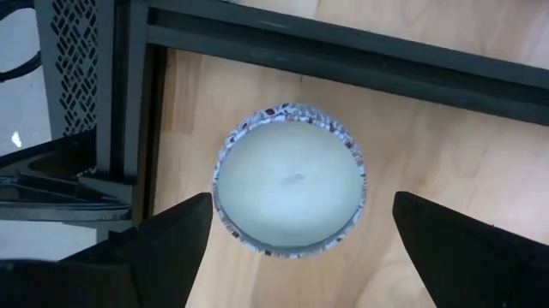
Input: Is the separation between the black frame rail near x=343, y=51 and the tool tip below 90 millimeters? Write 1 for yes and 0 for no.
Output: 1
